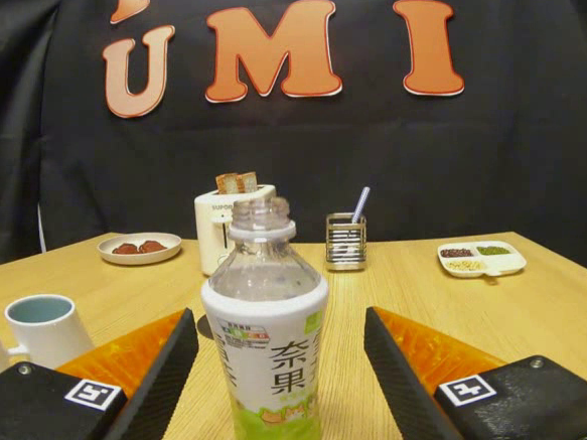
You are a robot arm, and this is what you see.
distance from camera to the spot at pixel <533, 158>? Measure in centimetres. about 61.5 cm
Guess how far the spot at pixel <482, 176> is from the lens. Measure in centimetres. about 65.6 cm
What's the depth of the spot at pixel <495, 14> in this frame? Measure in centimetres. about 55.5 cm
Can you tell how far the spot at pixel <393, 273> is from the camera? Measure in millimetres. about 513 mm
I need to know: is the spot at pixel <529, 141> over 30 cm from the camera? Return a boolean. true
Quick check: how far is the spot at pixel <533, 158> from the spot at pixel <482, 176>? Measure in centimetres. about 14.8 cm
